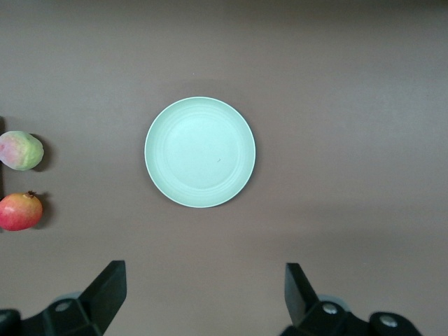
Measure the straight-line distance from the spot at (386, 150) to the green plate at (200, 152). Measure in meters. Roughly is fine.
0.39 meters

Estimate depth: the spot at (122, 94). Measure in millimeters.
567 millimeters.

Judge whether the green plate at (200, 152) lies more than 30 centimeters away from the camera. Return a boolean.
True

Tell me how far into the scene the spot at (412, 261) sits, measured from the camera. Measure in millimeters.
I'd say 575 millimeters.

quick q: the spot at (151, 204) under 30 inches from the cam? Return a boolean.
True

